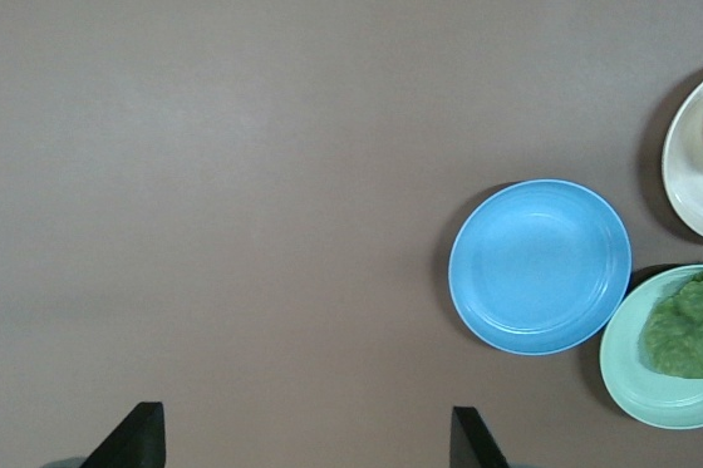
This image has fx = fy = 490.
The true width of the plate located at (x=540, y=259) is 198 mm.
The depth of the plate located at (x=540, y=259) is 546 mm.
